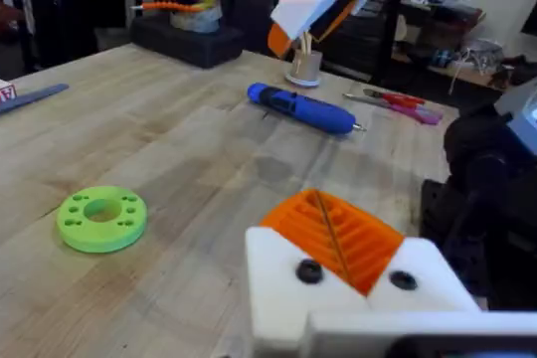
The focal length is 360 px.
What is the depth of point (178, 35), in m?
0.819
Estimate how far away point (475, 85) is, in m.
1.990
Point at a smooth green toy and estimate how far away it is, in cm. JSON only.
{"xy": [102, 215], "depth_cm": 39.7}
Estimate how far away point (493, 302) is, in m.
0.375
